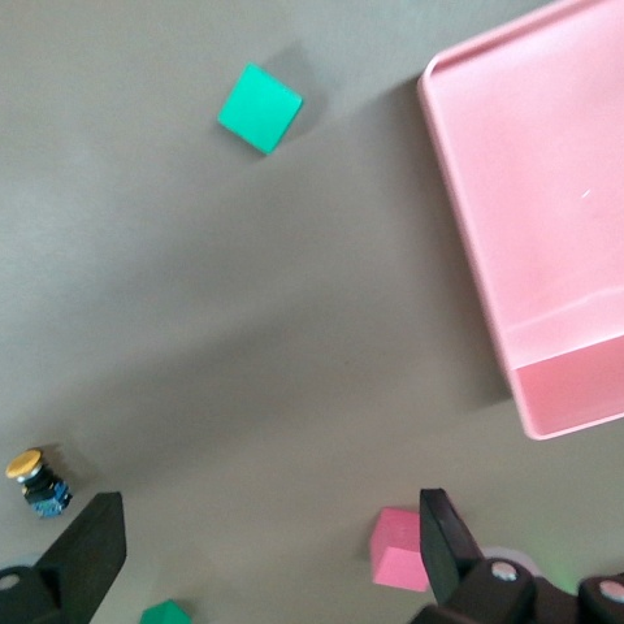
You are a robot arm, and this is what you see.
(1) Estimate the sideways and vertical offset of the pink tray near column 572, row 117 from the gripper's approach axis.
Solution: Go 23.4 centimetres to the right and 19.2 centimetres up.
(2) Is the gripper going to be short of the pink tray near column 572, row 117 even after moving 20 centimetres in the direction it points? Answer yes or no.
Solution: Yes.
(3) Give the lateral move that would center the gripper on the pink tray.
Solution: That's 23.4 centimetres to the right.
